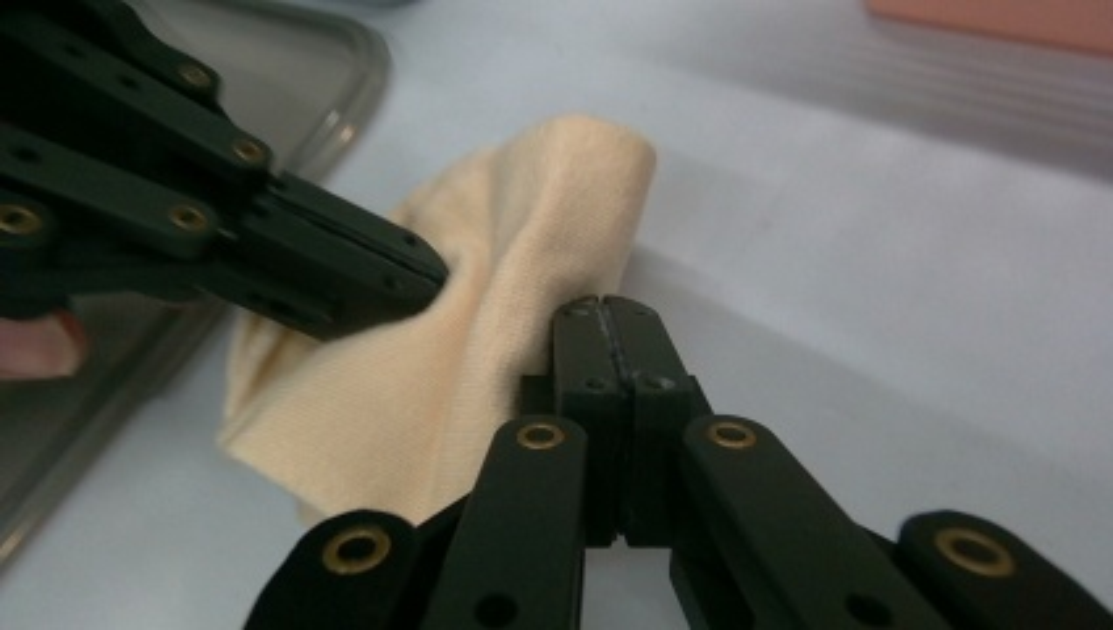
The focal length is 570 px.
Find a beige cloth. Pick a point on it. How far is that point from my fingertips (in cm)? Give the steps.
Where the fingertips would meet: at (600, 347), depth ≈ 11.2 cm
Beige cloth: at (368, 413), depth ≈ 9.4 cm
Forward = object depth - fingertip depth = 9.4 - 11.2 = -1.8 cm
Right of the fingertips ≈ -3.9 cm
Down from the fingertips ≈ 1.0 cm
Straight-line distance = √(forward² + right² + down²) = √((-1.8)² + (-3.9)² + 1.0²) = 4.4 cm
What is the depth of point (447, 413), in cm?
9.3
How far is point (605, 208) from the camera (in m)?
0.092
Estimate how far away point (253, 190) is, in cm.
11.5
